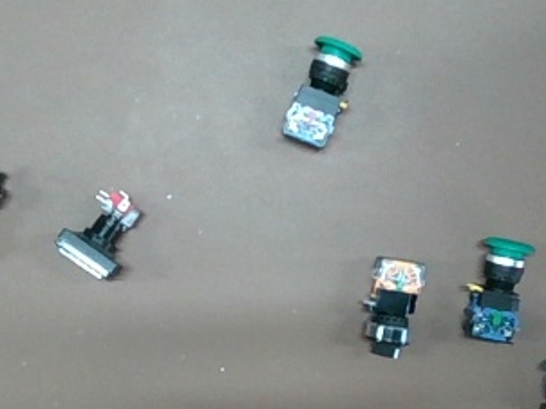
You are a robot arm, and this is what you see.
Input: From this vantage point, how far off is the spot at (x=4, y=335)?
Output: 546 millimeters
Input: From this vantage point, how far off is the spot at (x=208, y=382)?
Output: 548 millimeters
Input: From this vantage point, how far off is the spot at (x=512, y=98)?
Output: 554 millimeters
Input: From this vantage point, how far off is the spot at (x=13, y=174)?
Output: 548 millimeters
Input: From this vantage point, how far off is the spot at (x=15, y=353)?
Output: 546 millimeters
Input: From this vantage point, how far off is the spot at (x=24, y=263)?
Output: 547 millimeters
